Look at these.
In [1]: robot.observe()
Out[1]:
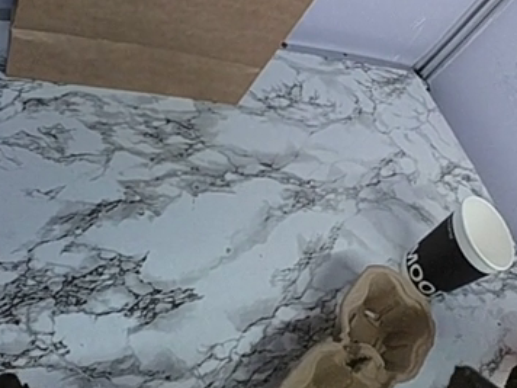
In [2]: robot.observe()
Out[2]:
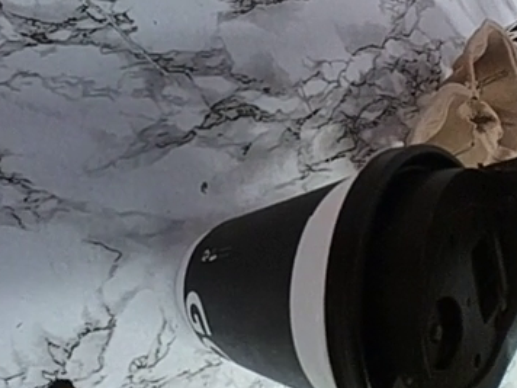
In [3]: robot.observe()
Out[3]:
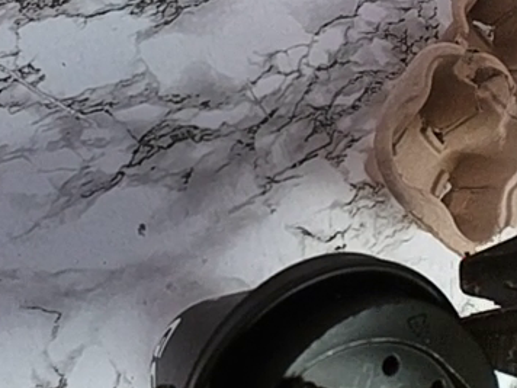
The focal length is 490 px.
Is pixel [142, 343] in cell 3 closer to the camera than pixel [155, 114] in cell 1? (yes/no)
yes
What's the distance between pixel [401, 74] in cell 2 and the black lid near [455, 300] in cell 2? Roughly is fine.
9 inches
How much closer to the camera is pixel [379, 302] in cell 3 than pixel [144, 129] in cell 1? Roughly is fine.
14 inches
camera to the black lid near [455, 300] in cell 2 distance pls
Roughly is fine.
5 inches
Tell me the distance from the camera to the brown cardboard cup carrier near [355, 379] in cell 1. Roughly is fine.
15 inches
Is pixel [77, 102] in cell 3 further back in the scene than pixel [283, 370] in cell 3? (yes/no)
yes
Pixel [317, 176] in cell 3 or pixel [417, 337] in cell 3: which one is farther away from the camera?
pixel [317, 176] in cell 3
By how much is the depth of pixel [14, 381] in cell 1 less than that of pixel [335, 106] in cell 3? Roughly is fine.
7 inches
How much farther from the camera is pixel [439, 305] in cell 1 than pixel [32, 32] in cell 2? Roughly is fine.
14 inches
